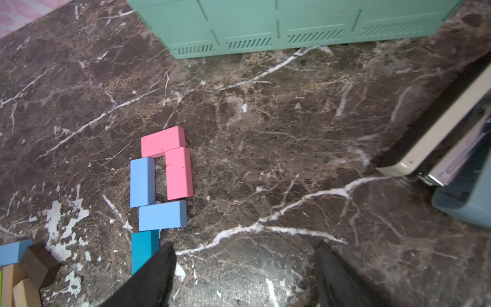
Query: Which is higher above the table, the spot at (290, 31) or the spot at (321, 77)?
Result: spot at (290, 31)
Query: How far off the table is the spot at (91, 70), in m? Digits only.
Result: 0.000
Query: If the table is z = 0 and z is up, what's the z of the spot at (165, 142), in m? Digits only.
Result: 0.015
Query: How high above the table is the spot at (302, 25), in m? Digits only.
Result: 0.033
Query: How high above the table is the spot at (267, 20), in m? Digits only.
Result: 0.045
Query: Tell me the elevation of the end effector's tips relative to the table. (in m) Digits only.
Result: 0.108
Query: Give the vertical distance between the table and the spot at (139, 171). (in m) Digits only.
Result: 0.015
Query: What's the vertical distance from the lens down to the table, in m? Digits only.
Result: 0.208
